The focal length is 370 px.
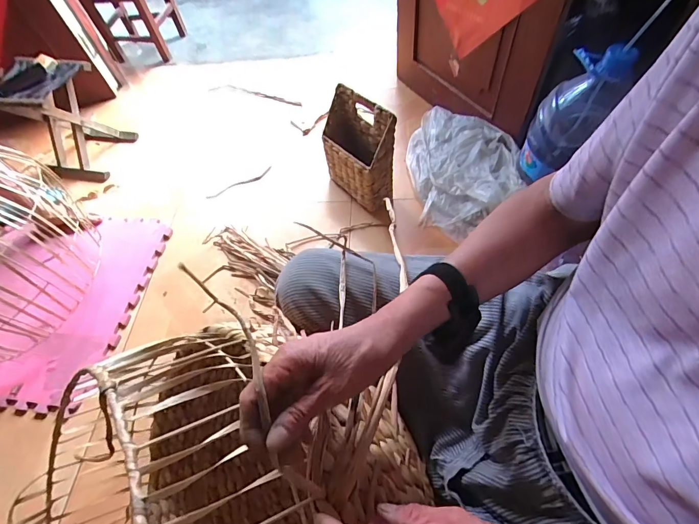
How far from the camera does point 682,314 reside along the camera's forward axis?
0.24 m

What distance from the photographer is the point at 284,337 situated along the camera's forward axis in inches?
19.02

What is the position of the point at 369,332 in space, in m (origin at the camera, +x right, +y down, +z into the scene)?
(0.017, 0.062, 0.327)

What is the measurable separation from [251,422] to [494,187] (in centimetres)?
97.8

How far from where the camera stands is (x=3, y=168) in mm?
918

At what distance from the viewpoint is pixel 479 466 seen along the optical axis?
439mm

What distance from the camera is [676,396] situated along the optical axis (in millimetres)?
251

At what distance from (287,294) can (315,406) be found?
23.9cm

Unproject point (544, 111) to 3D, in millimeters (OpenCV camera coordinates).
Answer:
(480, -370, 918)

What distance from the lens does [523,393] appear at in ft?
1.30

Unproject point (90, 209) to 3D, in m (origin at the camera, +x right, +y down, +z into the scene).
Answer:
(-0.921, -0.188, 1.329)

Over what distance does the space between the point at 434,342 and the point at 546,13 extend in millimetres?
875

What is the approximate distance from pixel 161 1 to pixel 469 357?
211.5 centimetres

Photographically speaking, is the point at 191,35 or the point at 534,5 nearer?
the point at 534,5

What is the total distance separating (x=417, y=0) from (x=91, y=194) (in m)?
1.32

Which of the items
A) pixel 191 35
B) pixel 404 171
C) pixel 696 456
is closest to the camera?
pixel 696 456

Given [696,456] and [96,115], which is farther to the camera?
[96,115]

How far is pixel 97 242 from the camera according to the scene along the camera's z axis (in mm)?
1071

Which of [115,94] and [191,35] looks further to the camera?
[191,35]

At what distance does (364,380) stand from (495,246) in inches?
7.65

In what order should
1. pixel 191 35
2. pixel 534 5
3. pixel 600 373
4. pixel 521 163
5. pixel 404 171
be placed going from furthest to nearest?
1. pixel 191 35
2. pixel 404 171
3. pixel 521 163
4. pixel 534 5
5. pixel 600 373

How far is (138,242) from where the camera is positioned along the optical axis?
116.0 cm

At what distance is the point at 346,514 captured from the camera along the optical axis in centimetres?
33.0
